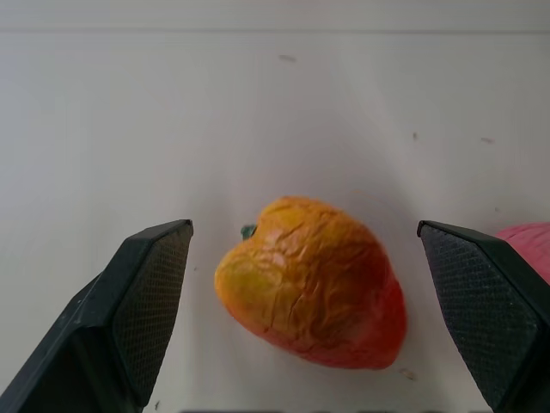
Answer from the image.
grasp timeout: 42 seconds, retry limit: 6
- How far away does the red-orange apple at (313, 292) sit from the point where this was shot? A rough figure will do.
- The red-orange apple at (313, 292) sits about 10 cm away.
- In three-dimensional space, how far apart are the spot at pixel (446, 298) and the red-orange apple at (313, 292)? A rough figure will do.
- Roughly 3 cm.
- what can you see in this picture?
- a wrinkly toy-like fruit, gripper fingers, part of a pink thing
- Is the spot at pixel (527, 298) nearer than 9.8 cm to the camera or not?
- Yes.
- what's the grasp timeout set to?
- the grasp timeout is 42 seconds.
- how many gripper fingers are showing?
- two
- Quick one: depth of the spot at pixel (248, 374)? A rough figure will do.
- Roughly 12 cm.
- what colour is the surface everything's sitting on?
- the surface is white.
